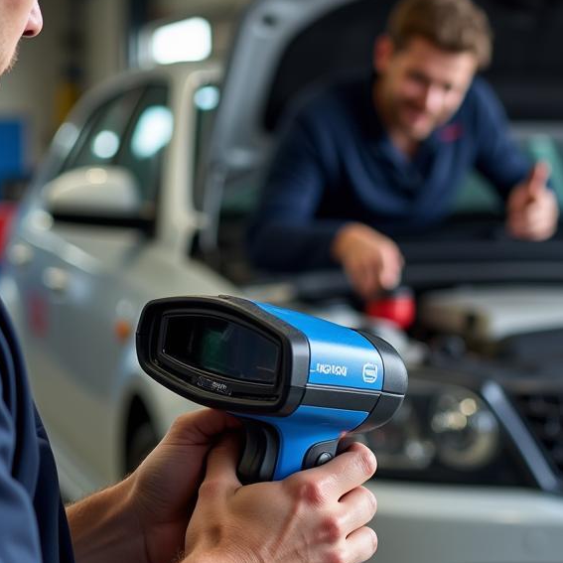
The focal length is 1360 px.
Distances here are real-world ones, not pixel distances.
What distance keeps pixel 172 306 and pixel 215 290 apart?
1698 mm

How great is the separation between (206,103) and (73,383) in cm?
84

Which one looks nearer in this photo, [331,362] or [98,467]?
[331,362]

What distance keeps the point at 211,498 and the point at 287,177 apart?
6.84 ft

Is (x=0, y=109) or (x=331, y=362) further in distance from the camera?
(x=0, y=109)

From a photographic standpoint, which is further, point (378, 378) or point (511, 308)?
point (511, 308)

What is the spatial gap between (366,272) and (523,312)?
1.68 ft

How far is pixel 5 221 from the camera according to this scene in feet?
45.8

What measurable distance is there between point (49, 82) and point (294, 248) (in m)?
15.8

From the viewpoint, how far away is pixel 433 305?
3.16 meters

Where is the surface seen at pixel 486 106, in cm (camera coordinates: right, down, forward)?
(49, -42, 328)

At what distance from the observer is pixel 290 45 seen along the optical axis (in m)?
3.21

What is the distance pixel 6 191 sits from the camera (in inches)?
662

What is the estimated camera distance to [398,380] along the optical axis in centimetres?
112

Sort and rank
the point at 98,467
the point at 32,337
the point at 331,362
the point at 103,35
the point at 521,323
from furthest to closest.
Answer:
the point at 103,35
the point at 32,337
the point at 98,467
the point at 521,323
the point at 331,362

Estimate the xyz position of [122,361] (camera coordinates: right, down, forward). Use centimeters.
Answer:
(-38, 19, 321)

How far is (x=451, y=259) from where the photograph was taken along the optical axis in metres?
3.00

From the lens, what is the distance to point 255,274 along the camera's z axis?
290 centimetres

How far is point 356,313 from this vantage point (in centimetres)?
297

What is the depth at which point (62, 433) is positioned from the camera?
3.92 meters

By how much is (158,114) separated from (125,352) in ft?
2.82

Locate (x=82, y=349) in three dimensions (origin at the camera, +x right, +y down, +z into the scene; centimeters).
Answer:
(-53, 18, 361)

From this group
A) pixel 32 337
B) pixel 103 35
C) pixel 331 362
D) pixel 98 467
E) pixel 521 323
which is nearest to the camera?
pixel 331 362
